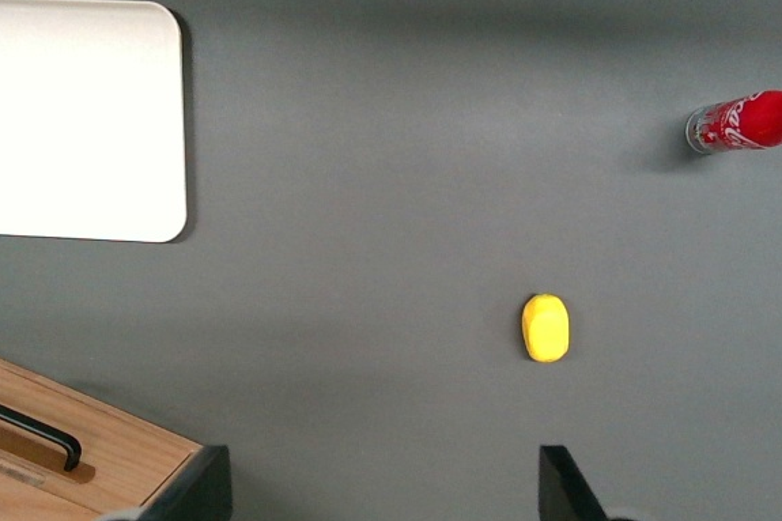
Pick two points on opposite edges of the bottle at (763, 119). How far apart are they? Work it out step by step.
Real size: about 4.9 cm
Opposite edges: (757, 93), (770, 145)
Size in the image = sqrt((770 - 757)^2 + (145 - 93)^2) = 54 px
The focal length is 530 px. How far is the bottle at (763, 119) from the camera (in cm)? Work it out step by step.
Depth = focal length * real size / size in the image = 530 * 4.9 / 54 = 48.1 cm
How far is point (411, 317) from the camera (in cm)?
62.8
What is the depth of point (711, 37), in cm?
56.2
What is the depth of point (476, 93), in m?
0.58
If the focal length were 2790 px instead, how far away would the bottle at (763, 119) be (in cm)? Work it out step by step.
Depth = focal length * real size / size in the image = 2790 * 4.9 / 54 = 253.2 cm
